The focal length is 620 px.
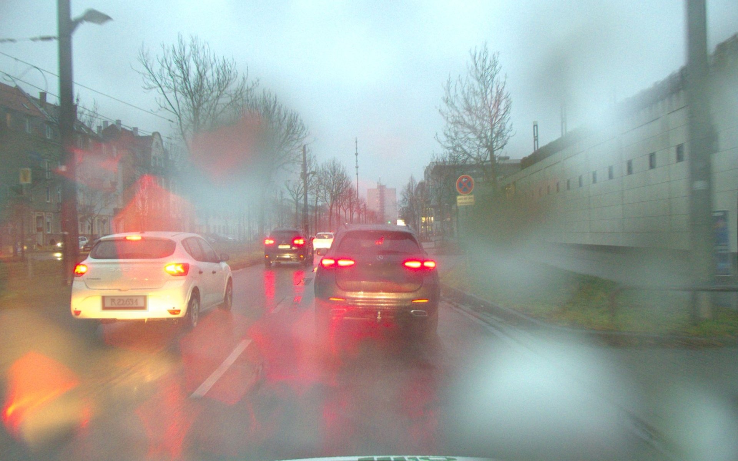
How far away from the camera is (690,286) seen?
26.1 feet

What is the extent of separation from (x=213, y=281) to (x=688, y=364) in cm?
721

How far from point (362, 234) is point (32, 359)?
4.59 meters

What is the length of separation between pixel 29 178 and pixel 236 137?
10.2m

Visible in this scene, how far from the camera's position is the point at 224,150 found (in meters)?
26.3

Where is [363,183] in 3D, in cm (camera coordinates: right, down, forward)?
(-16, -55, 830)

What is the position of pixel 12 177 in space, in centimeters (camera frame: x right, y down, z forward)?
(-983, -127, 1683)

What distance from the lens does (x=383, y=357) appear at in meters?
8.23

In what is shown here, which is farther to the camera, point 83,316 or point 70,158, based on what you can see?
point 70,158

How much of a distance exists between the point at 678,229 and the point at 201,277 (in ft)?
62.2

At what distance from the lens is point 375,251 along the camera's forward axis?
27.6ft

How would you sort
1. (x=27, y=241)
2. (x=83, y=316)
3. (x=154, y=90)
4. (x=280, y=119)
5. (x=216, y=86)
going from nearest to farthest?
1. (x=83, y=316)
2. (x=27, y=241)
3. (x=154, y=90)
4. (x=216, y=86)
5. (x=280, y=119)

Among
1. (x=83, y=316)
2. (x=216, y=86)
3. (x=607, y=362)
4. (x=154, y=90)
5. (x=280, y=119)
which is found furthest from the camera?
(x=280, y=119)

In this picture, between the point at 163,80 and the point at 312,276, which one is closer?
the point at 312,276

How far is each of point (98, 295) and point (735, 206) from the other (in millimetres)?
18059

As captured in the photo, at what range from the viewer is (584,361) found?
6.98 m

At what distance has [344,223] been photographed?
28.0ft

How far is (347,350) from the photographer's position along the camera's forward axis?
8.21 metres

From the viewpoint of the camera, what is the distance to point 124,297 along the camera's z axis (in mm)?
8429

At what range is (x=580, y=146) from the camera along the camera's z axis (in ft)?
112

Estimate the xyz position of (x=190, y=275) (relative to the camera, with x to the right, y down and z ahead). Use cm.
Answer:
(-265, 66, 889)

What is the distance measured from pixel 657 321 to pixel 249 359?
530 cm

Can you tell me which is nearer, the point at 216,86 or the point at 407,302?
the point at 407,302
